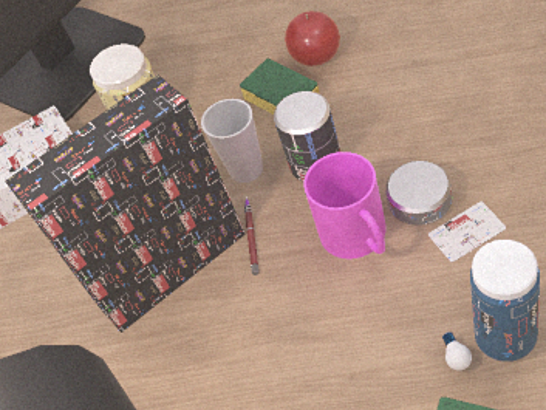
How far away does the card at column 466, row 231 sit from the point where this was shot, in cm? Round it. Reply in plain English.
Looks like 113 centimetres.
Find the distance between the mug at column 344, row 189 and the card at column 466, row 231. [cm] Round it. Reply in plain English.
Straight line: 17 centimetres.
distance camera the mug at column 344, row 189
[cm] Round it. Reply in plain English.
Depth: 117 centimetres.
closer to camera: the surface at column 313, row 333 or the surface at column 75, row 351? Reply in plain English.
It's the surface at column 75, row 351.
Is the surface at column 238, row 184 less than 180 centimetres away from where the picture was taken?
yes
Which object, the surface at column 20, row 67 or the surface at column 337, row 252, has more distance to the camera? Reply in plain English.
The surface at column 20, row 67 is farther.
Range to the surface at column 310, row 144, in cm? Round it. Reply in plain English.
117 centimetres.
How much is the distance from the surface at column 75, row 351 to the surface at column 238, row 184, in cm? Round it. Reply in plain English.
It comes to 76 centimetres.
